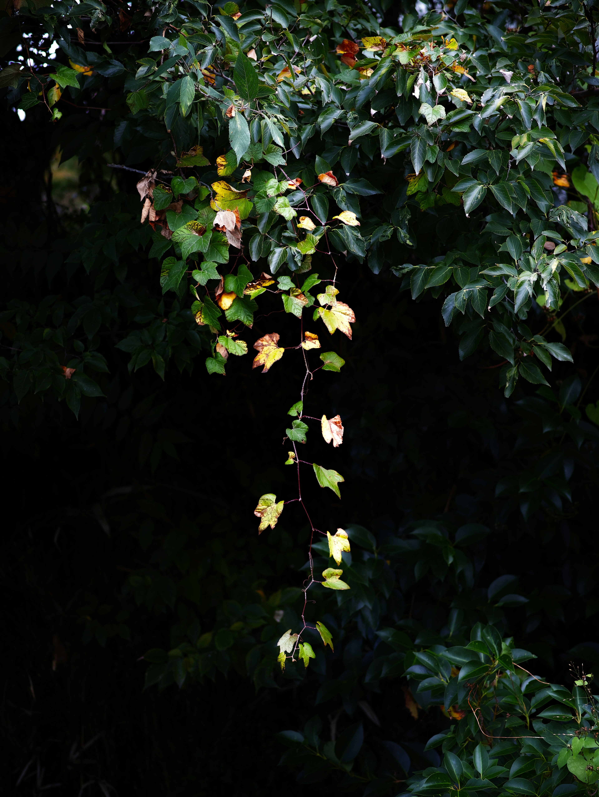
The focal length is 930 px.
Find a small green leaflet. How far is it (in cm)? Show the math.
Pixel: (238, 135)
Opposite edges: (237, 111), (240, 162)
Apparent size = √((240 − 237)² + (162 − 111)²) = 51 px
True size ≈ 7.5 cm
Depth = focal length × true size ÷ apparent size = 930 × 7.5 ÷ 51 = 136.8 cm
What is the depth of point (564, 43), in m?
1.60
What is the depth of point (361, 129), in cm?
148.1
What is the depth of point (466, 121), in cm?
146.5
